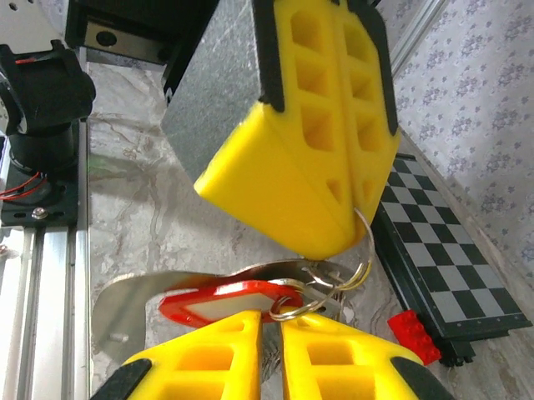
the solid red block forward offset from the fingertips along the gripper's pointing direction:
22 centimetres
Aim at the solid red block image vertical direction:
Down
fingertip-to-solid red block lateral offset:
18 centimetres right
